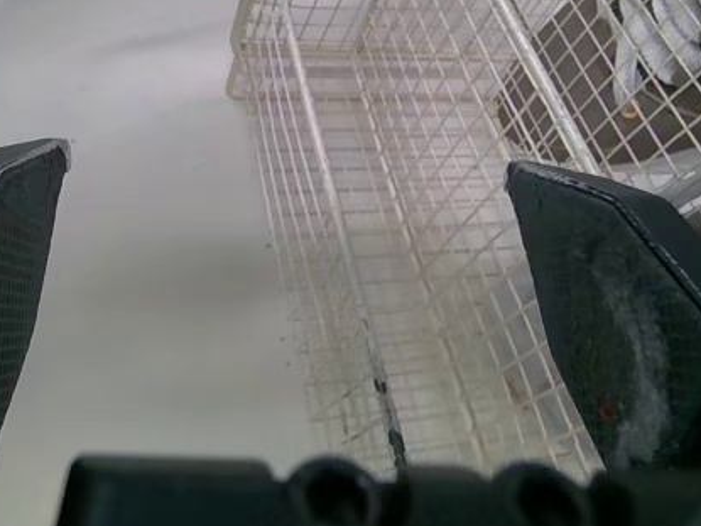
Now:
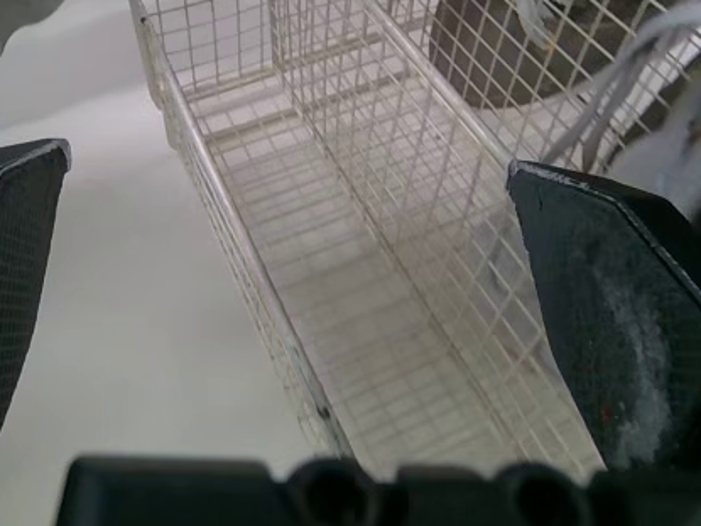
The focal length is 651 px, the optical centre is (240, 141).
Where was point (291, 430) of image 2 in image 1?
[293, 395]
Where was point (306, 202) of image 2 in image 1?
[352, 187]
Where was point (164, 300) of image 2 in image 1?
[197, 236]
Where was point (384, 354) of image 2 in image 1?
[394, 351]
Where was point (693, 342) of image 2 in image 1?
on the gripper
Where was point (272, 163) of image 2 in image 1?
[327, 139]
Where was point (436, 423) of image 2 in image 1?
[428, 429]
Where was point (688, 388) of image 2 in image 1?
on the gripper
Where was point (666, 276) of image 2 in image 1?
on the gripper
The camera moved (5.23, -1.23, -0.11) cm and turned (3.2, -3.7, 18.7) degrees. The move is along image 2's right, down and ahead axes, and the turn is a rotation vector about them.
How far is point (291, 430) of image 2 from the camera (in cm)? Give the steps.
Same point in image 1: (293, 395)
Lens distortion: small
Corrected for the turn = (293, 395) rotated by (-3.2, 3.7, -18.7) degrees = (424, 402)
Parallax in x = 424 - 291 = 133 px
Pixels from centre = 424 - 240 = 184 px
Depth = (focal length * move right - pixels from centre * move ahead) / parallax = (651 * 5.23 - 184 * (-0.11)) / 133 = (3404.73 - (-20.24)) / 133 = 3424.97 / 133 = 25.8 cm
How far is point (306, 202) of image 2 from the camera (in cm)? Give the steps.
Same point in image 1: (352, 187)
Lens distortion: small
Corrected for the turn = (352, 187) rotated by (-3.2, 3.7, -18.7) degrees = (411, 178)
Parallax in x = 411 - 306 = 105 px
Pixels from centre = 411 - 240 = 171 px
Depth = (focal length * move right - pixels from centre * move ahead) / parallax = (651 * 5.23 - 171 * (-0.11)) / 105 = (3404.73 - (-18.81)) / 105 = 3423.54 / 105 = 32.6 cm
